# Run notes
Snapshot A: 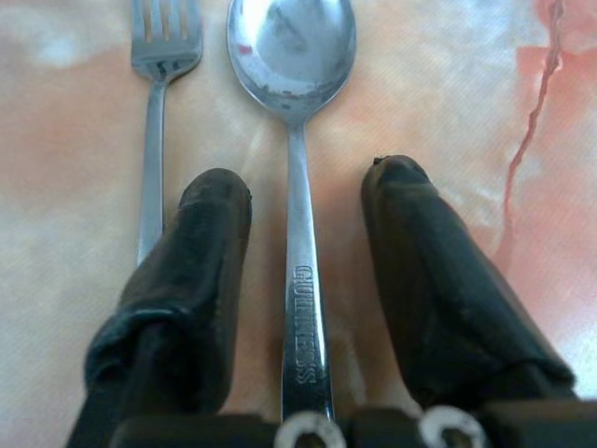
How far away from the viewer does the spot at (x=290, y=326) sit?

The spot at (x=290, y=326) lies at roughly 0.082 meters from the camera.

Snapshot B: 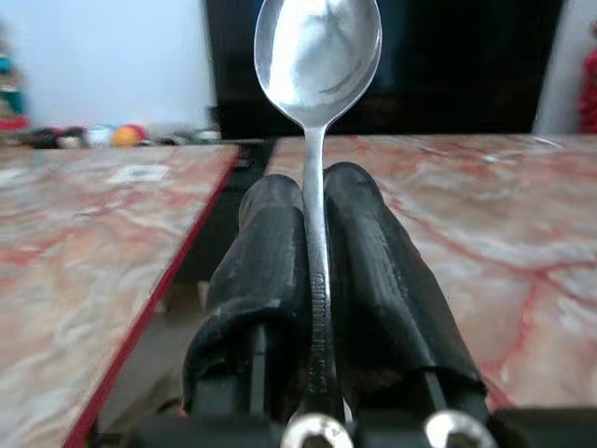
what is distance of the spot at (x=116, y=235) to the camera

The distance from the camera to the spot at (x=116, y=235) is 0.476 meters.

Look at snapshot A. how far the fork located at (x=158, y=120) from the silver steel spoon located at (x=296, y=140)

The estimated distance from the silver steel spoon located at (x=296, y=140) to the fork located at (x=158, y=120) is 0.040 meters.

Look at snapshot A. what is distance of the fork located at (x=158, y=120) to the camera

The fork located at (x=158, y=120) appears at a camera distance of 0.107 meters.

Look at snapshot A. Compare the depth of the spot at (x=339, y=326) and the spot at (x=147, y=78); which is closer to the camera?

Comparing how far the spot at (x=339, y=326) and the spot at (x=147, y=78) are from the camera, the nearer is the spot at (x=339, y=326).

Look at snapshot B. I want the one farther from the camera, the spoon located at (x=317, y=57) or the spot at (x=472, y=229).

Of the spoon located at (x=317, y=57) and the spot at (x=472, y=229), the one with the larger depth is the spot at (x=472, y=229).

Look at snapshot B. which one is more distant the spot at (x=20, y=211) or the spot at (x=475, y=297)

Of the spot at (x=20, y=211) and the spot at (x=475, y=297), the one farther from the camera is the spot at (x=20, y=211).

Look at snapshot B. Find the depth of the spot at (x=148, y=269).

From where the picture was taken, the spot at (x=148, y=269) is about 0.404 meters away.

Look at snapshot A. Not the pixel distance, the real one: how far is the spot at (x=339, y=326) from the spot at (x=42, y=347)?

The direct distance between the spot at (x=339, y=326) and the spot at (x=42, y=347) works out to 0.068 meters.

